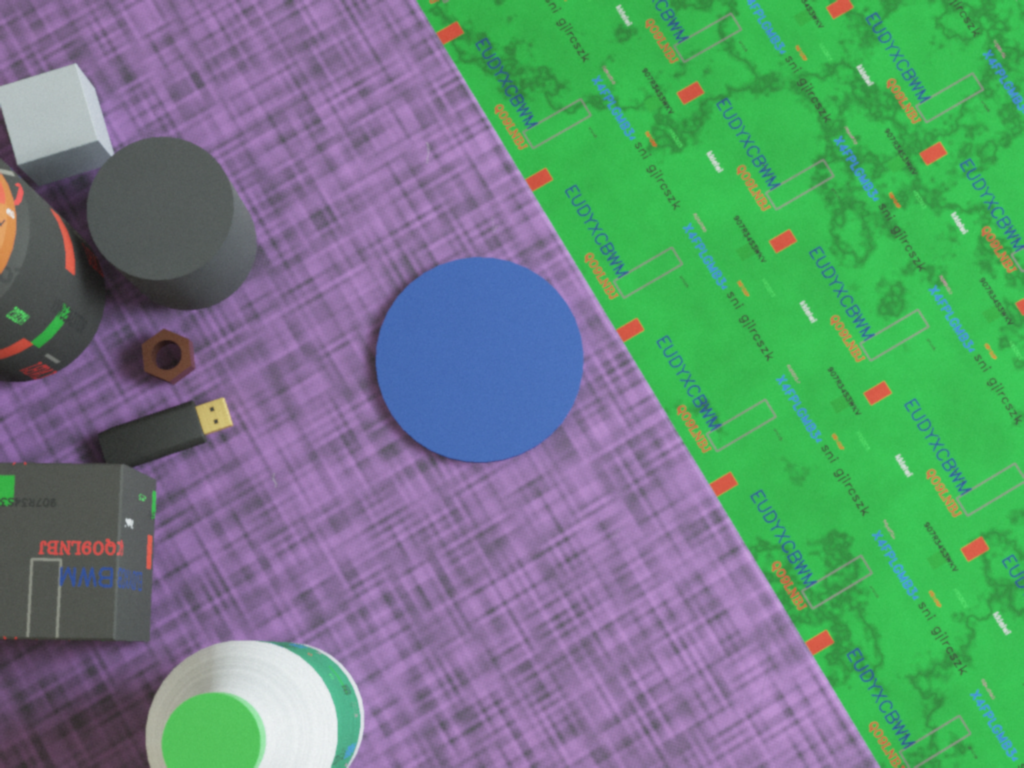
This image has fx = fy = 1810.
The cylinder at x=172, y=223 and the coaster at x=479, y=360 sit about 137 millimetres from each other.
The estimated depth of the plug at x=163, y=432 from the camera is 737 millimetres.
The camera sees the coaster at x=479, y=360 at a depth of 745 millimetres.
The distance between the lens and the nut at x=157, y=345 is 743 millimetres.
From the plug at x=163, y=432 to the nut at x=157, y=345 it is 36 millimetres.
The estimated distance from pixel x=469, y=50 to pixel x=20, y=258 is 1063 millimetres.
